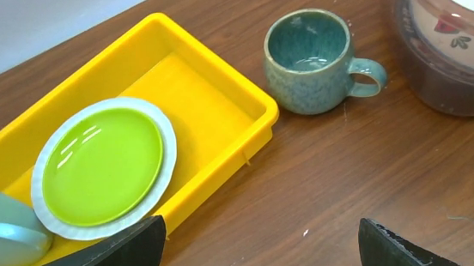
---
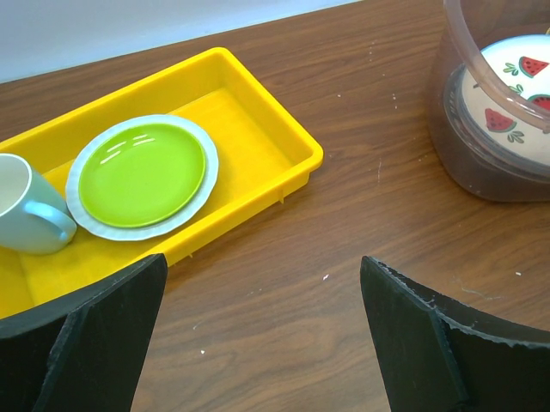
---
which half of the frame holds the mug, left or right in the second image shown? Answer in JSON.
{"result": "left"}
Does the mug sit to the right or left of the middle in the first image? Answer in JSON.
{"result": "right"}
